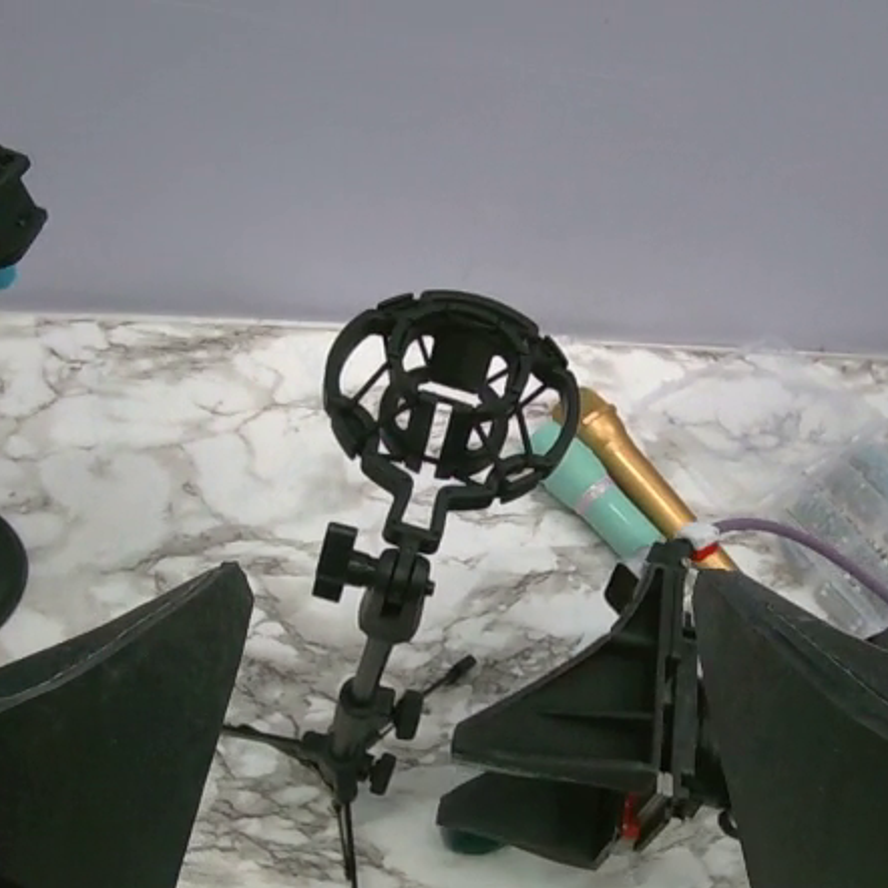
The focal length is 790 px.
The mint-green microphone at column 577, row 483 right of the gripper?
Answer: yes
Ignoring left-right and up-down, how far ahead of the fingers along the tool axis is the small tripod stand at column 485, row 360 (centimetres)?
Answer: Still 15.2 centimetres.
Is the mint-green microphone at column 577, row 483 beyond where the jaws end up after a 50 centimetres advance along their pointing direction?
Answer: no
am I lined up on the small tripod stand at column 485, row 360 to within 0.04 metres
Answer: no
